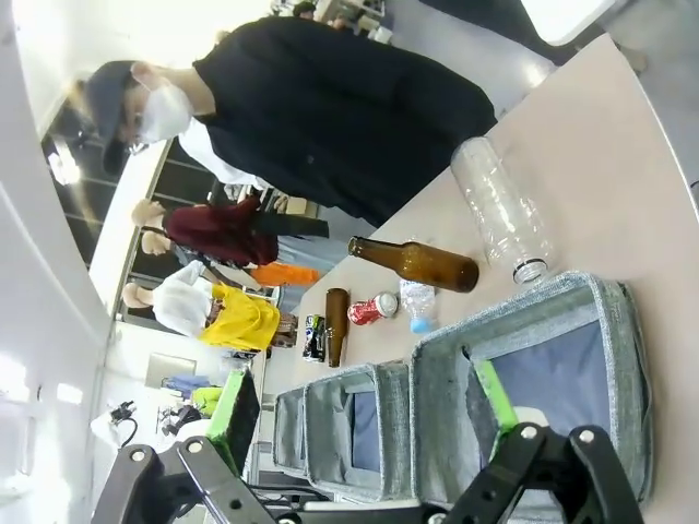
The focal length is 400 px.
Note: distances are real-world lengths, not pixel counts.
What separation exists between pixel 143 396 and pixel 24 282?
3016 mm

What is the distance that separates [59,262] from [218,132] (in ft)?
10.55

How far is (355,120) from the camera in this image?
2.422ft

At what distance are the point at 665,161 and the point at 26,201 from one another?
3.22m

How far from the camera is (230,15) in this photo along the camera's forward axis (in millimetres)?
3367

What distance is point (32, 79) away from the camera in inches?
91.59

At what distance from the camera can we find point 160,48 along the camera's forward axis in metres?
3.41

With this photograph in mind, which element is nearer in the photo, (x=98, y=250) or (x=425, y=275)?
(x=425, y=275)

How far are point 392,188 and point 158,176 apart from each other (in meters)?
4.70

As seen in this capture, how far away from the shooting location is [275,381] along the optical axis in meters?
2.56

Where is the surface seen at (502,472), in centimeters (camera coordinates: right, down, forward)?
(3.6, 4.8, 8.1)

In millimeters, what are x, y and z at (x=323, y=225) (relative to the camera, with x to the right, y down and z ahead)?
(-160, -268, 2385)

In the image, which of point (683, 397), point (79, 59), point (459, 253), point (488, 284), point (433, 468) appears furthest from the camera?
point (79, 59)

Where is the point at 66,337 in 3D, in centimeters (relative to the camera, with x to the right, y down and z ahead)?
(-287.8, 69.1, 325.0)

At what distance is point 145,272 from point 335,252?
13.080 ft

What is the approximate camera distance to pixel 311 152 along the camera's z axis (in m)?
0.79

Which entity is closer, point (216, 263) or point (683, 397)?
point (683, 397)

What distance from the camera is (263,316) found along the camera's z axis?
269.5cm

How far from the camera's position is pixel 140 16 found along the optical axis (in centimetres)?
304.0

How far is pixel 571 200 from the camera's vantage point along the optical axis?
410 millimetres

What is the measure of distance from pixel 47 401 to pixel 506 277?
3920 millimetres

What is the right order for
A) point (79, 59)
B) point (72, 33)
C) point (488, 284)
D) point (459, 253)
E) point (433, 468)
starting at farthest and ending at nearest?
1. point (79, 59)
2. point (72, 33)
3. point (459, 253)
4. point (488, 284)
5. point (433, 468)

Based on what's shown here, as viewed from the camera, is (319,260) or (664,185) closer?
(664,185)
